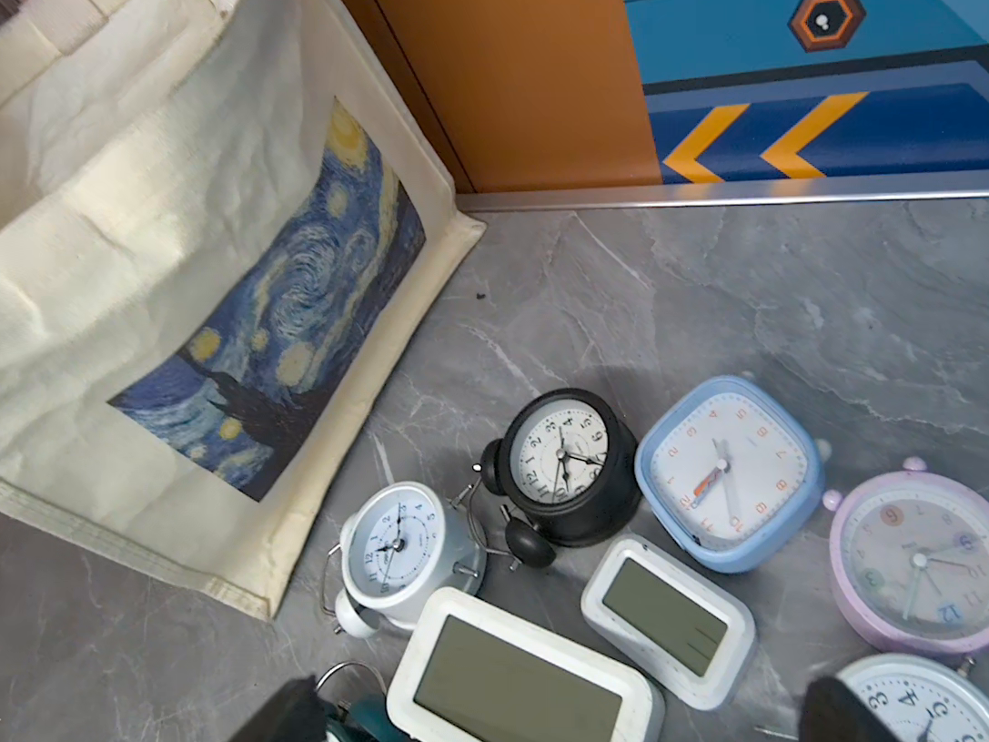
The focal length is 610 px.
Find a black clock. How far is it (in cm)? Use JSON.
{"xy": [558, 464], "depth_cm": 38.6}
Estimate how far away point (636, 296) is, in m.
0.486
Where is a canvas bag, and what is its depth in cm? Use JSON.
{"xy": [97, 320], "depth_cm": 31.0}
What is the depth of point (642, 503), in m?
0.397
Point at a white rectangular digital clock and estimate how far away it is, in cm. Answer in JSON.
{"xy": [521, 704], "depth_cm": 31.2}
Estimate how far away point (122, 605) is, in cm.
49.3
